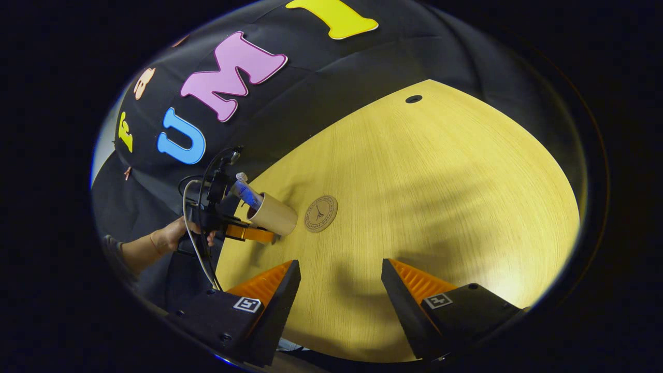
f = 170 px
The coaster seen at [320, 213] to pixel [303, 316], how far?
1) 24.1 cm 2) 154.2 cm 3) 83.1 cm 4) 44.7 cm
1

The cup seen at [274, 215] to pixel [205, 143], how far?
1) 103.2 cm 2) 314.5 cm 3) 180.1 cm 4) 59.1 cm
4

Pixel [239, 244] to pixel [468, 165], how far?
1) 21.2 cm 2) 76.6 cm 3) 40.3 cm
2

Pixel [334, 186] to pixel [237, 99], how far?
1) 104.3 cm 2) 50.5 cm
2

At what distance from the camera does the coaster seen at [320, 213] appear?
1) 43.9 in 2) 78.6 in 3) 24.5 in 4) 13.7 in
4

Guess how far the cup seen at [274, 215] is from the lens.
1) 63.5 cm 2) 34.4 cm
2

